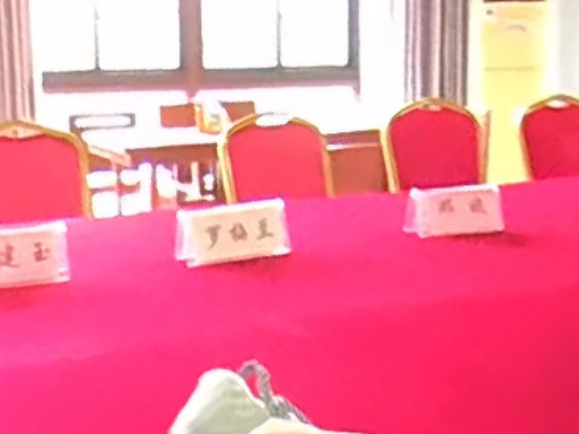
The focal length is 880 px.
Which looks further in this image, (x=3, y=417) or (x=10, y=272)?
(x=10, y=272)

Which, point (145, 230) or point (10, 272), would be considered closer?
point (10, 272)

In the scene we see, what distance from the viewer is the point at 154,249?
6.197 feet

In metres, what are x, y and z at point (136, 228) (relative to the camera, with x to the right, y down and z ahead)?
(-0.359, 0.027, 2.051)

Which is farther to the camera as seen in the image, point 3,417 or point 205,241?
point 205,241

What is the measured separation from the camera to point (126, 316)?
134.9cm

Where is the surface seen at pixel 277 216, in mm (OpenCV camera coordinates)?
(-25, -2, 1799)

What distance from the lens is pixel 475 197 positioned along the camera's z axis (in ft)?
6.64

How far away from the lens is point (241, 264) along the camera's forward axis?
5.835 feet

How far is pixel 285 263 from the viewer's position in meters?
1.76

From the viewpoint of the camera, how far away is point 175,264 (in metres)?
1.78

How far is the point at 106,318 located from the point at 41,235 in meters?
0.36

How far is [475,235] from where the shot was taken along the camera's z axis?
6.676 ft

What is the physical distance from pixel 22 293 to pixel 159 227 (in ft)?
1.80

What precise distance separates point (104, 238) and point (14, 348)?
0.80 meters

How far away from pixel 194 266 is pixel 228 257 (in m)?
0.08

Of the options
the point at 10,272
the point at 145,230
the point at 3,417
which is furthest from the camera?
the point at 145,230

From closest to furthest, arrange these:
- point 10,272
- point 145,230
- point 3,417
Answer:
point 3,417 → point 10,272 → point 145,230

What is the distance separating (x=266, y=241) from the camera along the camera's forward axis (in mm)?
1796

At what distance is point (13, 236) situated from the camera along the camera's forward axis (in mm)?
1582

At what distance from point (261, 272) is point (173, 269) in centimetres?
17.6

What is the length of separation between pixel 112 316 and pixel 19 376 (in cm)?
30.5

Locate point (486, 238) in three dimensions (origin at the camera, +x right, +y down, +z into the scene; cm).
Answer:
(43.5, 4.6, 196.2)
